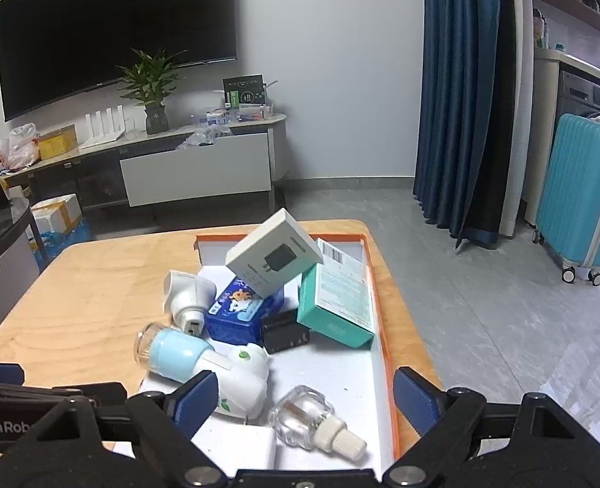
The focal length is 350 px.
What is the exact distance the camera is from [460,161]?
1153 millimetres

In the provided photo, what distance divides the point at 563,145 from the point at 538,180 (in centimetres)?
28.4

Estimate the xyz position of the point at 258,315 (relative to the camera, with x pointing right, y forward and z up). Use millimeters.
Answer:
(-38, 315, -65)

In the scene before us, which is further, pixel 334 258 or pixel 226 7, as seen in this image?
pixel 226 7

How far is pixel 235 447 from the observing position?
8.53 inches

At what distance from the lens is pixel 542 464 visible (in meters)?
0.045

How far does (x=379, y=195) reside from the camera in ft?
5.552

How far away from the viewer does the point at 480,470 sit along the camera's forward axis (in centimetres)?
4.8

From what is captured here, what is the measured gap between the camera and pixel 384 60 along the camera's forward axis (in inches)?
56.35

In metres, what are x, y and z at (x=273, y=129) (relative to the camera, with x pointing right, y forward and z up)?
(-0.101, 1.286, 0.440)

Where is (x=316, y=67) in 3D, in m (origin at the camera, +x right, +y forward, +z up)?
(0.070, 1.455, 0.810)

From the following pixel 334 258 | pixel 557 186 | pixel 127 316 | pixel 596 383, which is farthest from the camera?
pixel 557 186

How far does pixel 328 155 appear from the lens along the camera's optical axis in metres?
1.673

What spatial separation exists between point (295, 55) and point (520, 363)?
4.816ft

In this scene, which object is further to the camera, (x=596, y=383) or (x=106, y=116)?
(x=106, y=116)

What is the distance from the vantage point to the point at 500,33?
0.846m

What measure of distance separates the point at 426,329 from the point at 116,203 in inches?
50.40

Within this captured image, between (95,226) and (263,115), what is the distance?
967mm

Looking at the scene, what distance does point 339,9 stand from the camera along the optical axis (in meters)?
1.318

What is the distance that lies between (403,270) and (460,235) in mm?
261

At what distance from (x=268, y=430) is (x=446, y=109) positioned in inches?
51.23

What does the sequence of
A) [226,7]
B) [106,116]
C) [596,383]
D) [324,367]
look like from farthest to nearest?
[106,116], [226,7], [596,383], [324,367]

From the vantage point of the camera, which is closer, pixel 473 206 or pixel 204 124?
pixel 473 206
